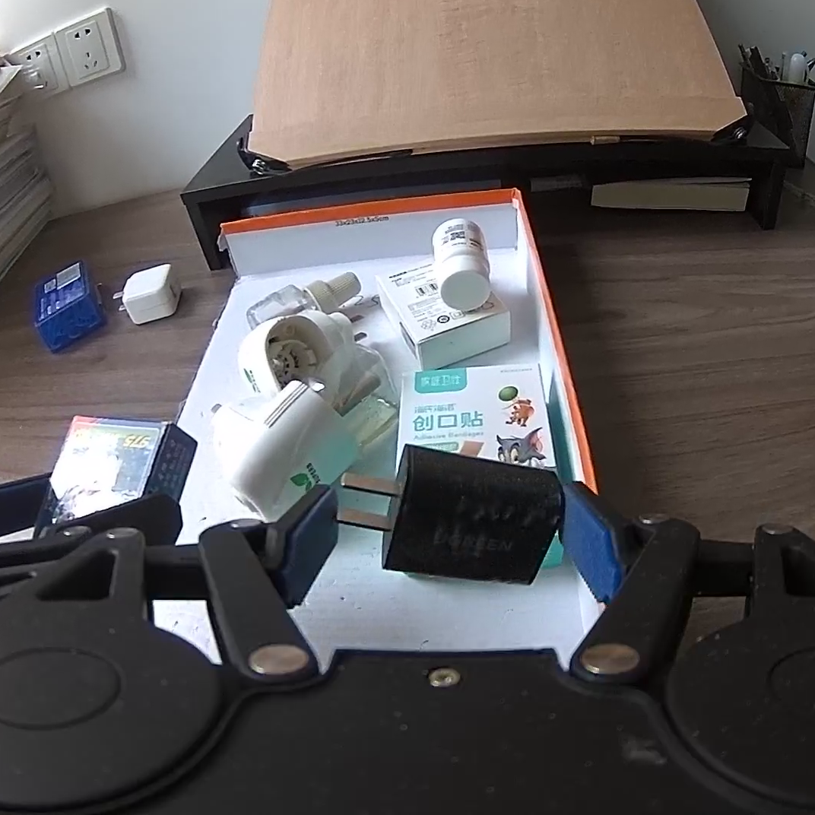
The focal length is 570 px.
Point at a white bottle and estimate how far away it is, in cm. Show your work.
Position in the image: (460, 246)
Endpoints: (435, 268), (488, 260)
Size in pixels = sqrt((488 - 435)^2 + (268 - 260)^2) = 54 px
Physical size ≈ 3.0 cm
Distance from the camera = focal length * physical size / size in pixels = 570 * 3.0 / 54 = 31.7 cm
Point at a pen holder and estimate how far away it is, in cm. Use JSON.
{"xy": [759, 92], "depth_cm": 47.1}
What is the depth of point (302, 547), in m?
0.102
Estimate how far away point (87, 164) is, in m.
0.592
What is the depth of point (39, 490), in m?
0.167
